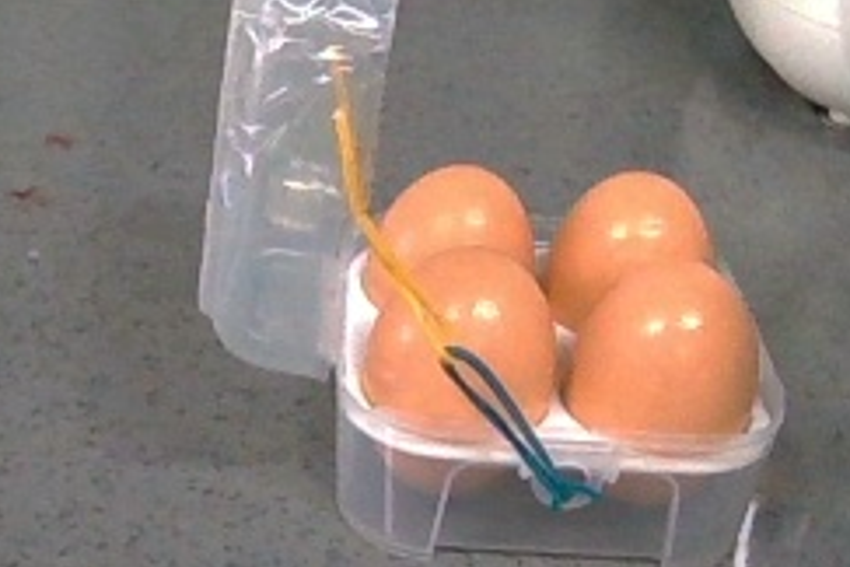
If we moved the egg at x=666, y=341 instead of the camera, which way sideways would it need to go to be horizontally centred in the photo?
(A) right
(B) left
B
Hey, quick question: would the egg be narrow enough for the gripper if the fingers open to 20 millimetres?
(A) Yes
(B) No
B
